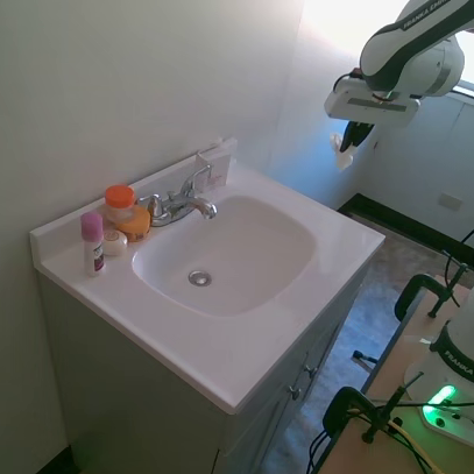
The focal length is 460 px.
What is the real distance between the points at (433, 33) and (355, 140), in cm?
37.0
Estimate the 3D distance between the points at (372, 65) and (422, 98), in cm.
23.0
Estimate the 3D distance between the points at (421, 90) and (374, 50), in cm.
11.5
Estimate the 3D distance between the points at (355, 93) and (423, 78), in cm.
16.9
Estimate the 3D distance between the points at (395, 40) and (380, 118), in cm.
26.5
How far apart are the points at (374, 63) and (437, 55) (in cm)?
10.6
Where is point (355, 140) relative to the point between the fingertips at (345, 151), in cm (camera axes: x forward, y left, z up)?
-4.0, -1.3, 1.5
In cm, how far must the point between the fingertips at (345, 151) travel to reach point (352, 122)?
8.0
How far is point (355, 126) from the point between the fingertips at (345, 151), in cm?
8.2
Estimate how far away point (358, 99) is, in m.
0.951
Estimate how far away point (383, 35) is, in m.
0.760
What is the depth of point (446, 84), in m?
0.802
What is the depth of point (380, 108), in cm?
97.3
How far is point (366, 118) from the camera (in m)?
0.988
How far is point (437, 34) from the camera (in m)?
0.679
